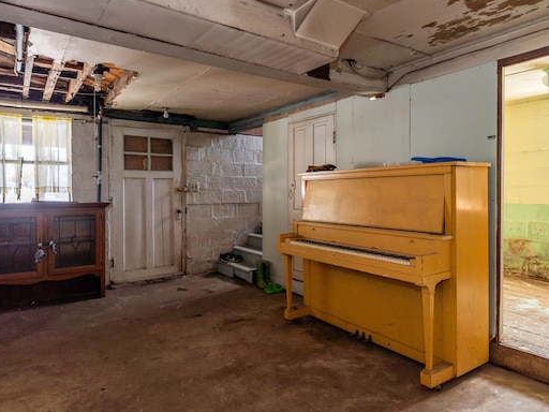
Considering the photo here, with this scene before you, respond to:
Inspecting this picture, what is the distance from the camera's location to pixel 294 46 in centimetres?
223

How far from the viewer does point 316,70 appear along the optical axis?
2.77 m

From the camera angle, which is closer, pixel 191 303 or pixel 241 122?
pixel 191 303

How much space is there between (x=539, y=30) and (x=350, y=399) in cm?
271

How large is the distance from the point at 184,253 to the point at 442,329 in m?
4.07

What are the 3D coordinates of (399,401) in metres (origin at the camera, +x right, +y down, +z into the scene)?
(0.77, 1.20, 2.14)

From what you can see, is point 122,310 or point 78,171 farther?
point 78,171

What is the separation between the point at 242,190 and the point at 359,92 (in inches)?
128

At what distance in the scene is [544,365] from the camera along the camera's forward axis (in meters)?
2.29

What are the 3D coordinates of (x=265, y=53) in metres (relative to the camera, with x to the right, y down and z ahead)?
(-0.05, -0.97, 2.30)

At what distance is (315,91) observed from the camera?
4.02m

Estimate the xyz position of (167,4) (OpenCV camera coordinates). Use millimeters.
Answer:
(-513, -975, 1790)

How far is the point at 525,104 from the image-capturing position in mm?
4493

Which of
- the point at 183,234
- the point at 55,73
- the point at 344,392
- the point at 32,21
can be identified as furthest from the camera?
the point at 183,234

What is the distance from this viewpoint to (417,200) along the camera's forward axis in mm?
2529

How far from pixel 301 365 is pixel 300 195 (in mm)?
2179

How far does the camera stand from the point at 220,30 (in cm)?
200

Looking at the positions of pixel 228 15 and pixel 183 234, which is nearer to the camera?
pixel 228 15

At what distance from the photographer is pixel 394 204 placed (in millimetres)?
2697

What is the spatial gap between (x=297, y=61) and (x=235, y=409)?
2238 mm

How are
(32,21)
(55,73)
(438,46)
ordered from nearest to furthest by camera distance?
1. (32,21)
2. (438,46)
3. (55,73)

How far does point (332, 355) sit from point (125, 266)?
138 inches

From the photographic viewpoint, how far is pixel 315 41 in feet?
7.42
